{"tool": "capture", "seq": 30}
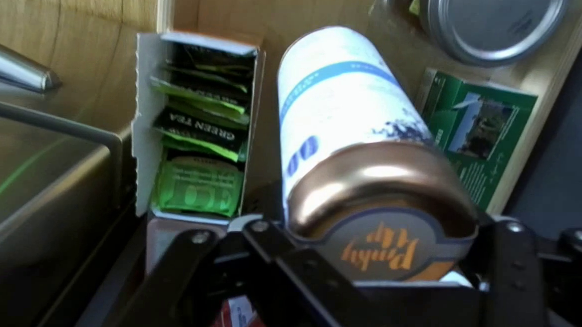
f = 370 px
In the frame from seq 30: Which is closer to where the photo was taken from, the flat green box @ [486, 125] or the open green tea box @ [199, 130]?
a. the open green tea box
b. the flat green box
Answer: a. the open green tea box
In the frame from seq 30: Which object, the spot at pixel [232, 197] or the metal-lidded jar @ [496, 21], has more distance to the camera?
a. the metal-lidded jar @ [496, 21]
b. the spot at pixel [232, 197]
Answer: b. the spot at pixel [232, 197]
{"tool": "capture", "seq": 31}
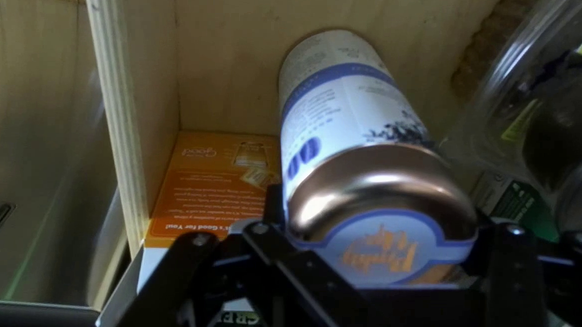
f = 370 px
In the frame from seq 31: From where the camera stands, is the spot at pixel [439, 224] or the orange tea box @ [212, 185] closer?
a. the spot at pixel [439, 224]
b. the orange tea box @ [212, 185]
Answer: a. the spot at pixel [439, 224]
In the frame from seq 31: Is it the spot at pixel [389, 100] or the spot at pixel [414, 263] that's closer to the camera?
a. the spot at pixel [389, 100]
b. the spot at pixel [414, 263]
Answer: b. the spot at pixel [414, 263]
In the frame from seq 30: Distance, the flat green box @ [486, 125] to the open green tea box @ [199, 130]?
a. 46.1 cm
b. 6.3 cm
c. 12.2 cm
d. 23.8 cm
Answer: d. 23.8 cm
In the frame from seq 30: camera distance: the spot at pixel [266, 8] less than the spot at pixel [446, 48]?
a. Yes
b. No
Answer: b. No
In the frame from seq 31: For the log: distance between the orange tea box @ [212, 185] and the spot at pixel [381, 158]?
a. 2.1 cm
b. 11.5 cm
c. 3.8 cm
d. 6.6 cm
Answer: b. 11.5 cm
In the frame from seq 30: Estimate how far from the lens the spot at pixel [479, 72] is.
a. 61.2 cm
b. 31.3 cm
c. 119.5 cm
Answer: b. 31.3 cm
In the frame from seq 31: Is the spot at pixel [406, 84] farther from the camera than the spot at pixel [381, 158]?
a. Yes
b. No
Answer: a. Yes
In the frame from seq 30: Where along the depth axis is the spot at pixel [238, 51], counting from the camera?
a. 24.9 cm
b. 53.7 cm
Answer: a. 24.9 cm
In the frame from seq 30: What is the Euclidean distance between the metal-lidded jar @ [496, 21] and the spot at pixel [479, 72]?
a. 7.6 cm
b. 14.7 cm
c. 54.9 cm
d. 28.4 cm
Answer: a. 7.6 cm
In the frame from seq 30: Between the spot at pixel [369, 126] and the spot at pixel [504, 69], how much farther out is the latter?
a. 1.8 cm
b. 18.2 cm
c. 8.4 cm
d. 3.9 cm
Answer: b. 18.2 cm
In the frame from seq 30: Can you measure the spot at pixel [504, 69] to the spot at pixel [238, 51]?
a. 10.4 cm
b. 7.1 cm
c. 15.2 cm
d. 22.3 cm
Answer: d. 22.3 cm
